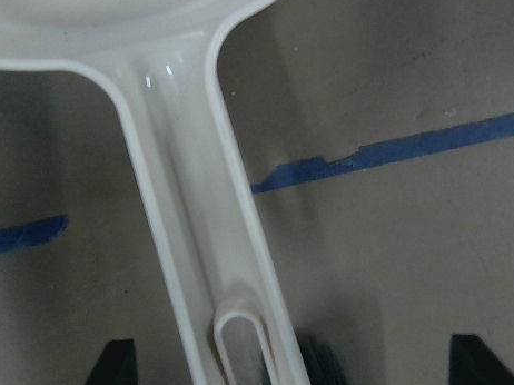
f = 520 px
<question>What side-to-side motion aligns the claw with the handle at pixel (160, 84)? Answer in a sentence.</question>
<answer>To line the gripper up with the handle at pixel (160, 84), it needs to move 3.8 cm to the left.</answer>
